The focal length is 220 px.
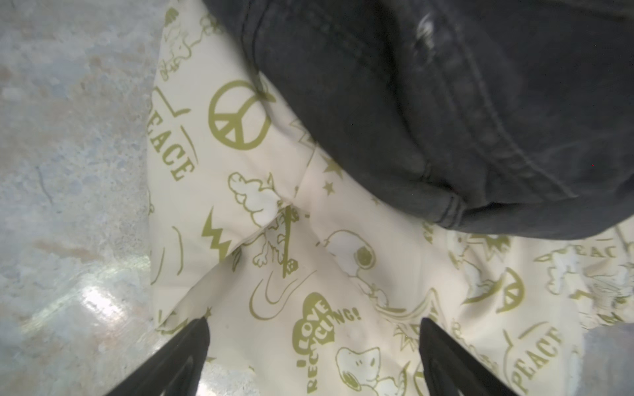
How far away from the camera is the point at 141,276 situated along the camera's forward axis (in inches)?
4.99

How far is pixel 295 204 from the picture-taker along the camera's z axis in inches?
4.30

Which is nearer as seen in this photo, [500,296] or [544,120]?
[544,120]

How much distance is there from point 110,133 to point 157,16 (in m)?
0.07

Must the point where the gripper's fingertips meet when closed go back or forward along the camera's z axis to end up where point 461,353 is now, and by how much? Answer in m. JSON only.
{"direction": "back", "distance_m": 0.023}

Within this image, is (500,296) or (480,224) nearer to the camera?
(480,224)

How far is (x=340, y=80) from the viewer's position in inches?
4.04

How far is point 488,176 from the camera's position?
0.11 m

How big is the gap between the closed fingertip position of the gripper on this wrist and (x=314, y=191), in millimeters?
57

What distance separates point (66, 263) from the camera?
0.12 m

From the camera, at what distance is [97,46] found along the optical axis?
0.12 meters

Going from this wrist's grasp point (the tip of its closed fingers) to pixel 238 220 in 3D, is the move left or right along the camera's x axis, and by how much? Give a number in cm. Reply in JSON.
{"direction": "left", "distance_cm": 3.4}

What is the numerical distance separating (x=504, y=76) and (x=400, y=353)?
147 millimetres

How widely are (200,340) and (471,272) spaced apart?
0.16m

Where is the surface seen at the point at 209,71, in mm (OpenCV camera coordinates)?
(-49, -59, 105)

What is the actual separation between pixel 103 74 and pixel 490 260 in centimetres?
25.2

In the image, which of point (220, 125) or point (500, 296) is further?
point (500, 296)

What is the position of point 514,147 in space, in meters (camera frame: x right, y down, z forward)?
(0.080, -0.021, 0.087)

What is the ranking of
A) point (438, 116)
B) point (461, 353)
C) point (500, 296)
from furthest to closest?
point (500, 296) → point (438, 116) → point (461, 353)

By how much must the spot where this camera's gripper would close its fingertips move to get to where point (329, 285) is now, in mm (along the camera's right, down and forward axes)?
(12, -2, 46)

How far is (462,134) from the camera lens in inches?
3.65

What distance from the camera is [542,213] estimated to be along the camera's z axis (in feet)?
0.39

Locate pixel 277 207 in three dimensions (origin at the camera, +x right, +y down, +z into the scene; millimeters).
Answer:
(-17, 2, 107)

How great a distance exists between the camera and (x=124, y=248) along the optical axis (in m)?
0.12

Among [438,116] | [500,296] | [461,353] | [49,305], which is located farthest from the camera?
[500,296]

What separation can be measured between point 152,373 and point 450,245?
157 mm

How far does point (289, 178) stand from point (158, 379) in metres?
0.08
